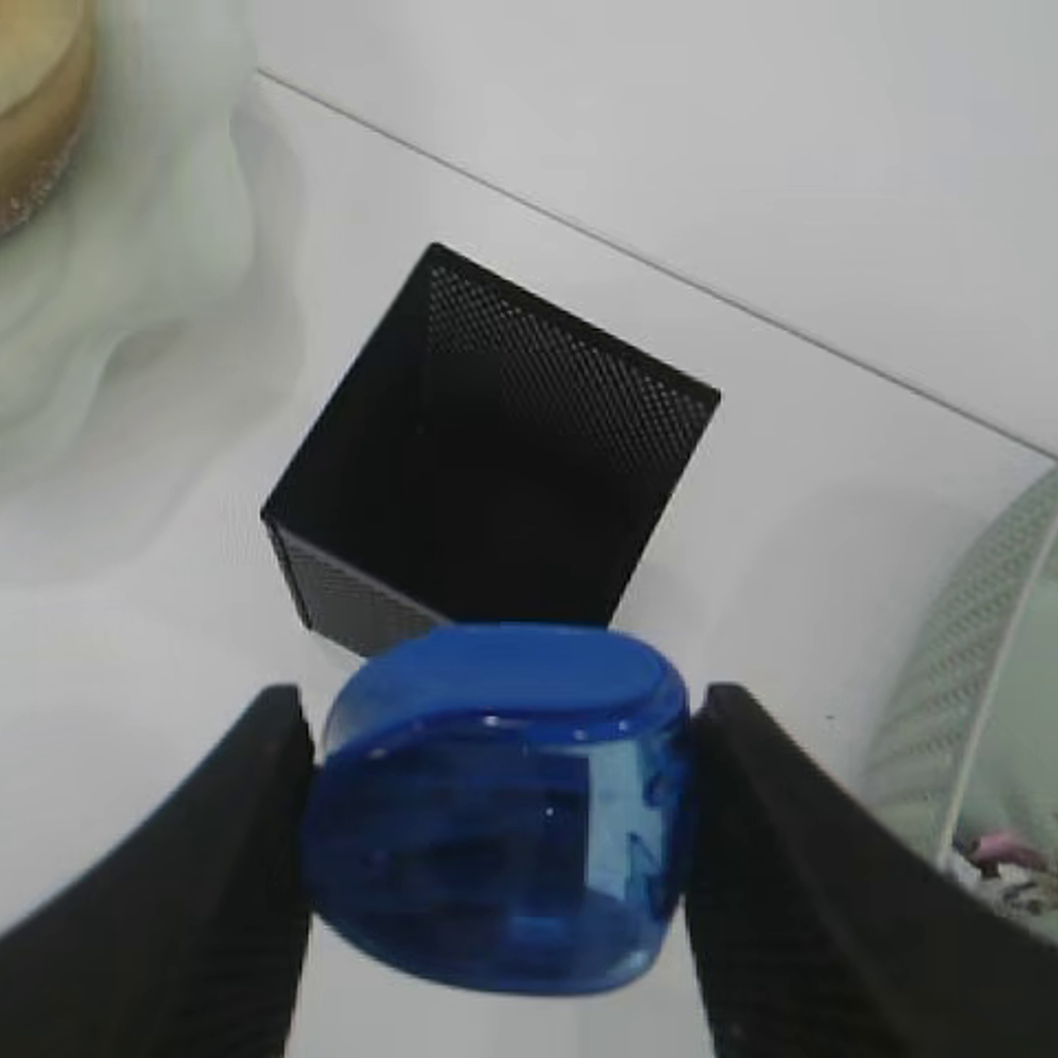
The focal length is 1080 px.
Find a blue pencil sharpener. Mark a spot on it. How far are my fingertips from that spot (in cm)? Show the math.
Where the fingertips would meet: at (494, 714), depth ≈ 12.1 cm
Blue pencil sharpener: at (497, 821), depth ≈ 10.8 cm
Ahead = object depth − fingertip depth = 10.8 − 12.1 = -1.3 cm
Right of the fingertips ≈ 0.0 cm
Down from the fingertips ≈ 0.8 cm
Total distance = √(ahead² + right² + down²) = √((-1.3)² + 0.0² + 0.8²) = 1.5 cm
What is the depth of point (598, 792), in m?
0.106
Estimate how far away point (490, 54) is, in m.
0.389
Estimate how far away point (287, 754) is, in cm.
10.0
